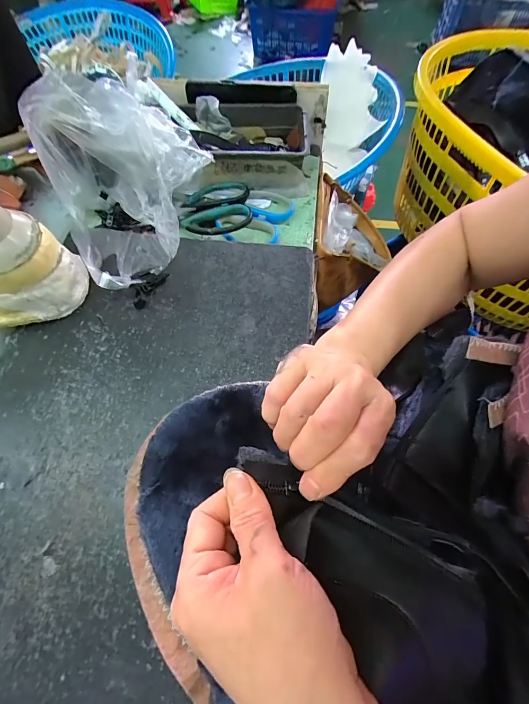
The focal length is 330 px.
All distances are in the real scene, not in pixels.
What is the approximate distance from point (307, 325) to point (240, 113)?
0.372 meters

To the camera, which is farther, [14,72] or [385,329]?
[14,72]

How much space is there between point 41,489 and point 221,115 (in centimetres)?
51.7

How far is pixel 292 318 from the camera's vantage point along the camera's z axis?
13.56 inches

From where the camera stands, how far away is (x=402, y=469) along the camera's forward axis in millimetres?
233

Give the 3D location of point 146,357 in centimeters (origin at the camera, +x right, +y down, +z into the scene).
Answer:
(-11.8, 0.5, 32.8)

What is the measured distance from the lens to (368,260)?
1.761ft

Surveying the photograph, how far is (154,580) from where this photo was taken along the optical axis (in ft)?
0.739

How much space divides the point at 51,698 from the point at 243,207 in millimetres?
479

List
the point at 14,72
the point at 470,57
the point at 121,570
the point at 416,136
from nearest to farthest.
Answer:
1. the point at 121,570
2. the point at 14,72
3. the point at 416,136
4. the point at 470,57

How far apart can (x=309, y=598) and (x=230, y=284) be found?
301 mm

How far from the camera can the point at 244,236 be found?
0.441m

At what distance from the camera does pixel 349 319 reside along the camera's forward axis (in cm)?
26.9

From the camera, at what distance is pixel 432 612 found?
181mm

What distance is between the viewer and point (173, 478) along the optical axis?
0.256 metres

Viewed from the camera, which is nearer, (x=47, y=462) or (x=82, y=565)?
(x=82, y=565)

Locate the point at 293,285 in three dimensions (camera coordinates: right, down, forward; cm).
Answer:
(3.2, -7.4, 36.6)

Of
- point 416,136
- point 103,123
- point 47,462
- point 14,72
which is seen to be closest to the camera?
point 47,462

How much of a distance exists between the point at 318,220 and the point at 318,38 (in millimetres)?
2360

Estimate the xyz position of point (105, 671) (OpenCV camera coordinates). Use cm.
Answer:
(-10.5, 21.1, 21.6)

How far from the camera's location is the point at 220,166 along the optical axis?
0.449m
